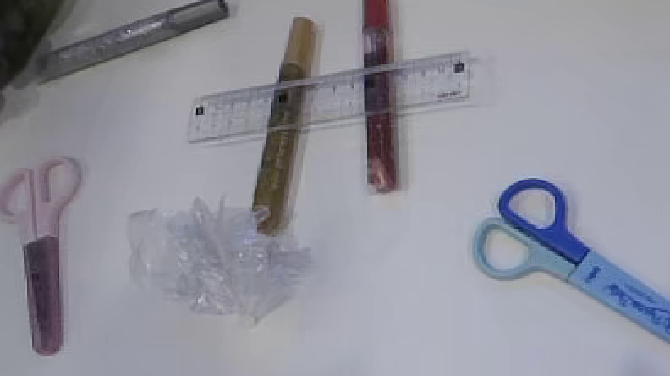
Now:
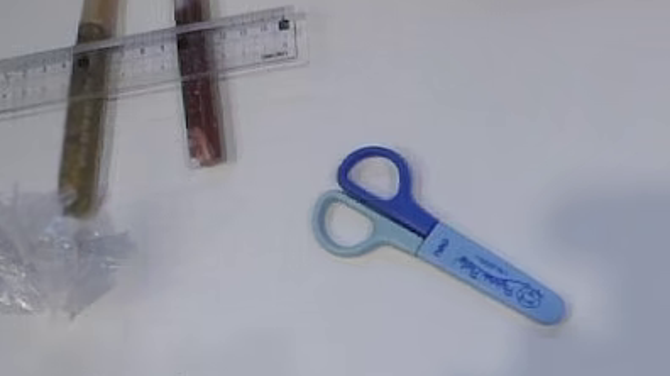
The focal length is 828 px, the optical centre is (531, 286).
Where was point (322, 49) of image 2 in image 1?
[491, 90]
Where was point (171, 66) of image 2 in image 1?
[358, 103]
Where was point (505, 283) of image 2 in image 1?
[653, 312]
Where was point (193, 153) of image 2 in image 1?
[371, 180]
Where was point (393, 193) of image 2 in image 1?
[549, 223]
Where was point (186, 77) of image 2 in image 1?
[370, 112]
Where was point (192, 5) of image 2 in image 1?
[379, 50]
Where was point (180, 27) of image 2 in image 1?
[367, 69]
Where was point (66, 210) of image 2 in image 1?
[259, 226]
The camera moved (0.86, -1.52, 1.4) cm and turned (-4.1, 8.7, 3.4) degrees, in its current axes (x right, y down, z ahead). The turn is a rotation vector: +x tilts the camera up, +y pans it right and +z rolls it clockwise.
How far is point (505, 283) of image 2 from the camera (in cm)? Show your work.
Same point in image 1: (653, 312)
Lens distortion: small
With the camera's turn undone = (653, 312) rotated by (4.1, -8.7, -3.4) degrees = (526, 249)
Parallax in y = 249 − 283 = -34 px
Pixels from centre = 249 − 286 = -37 px
Depth = (focal length × move down − pixels from centre × move ahead) / parallax = (828 × (-1.52) − (-37) × 1.4) / (-34) = (-1258.56 − (-51.8)) / (-34) = -1206.76 / (-34) = 35.5 cm
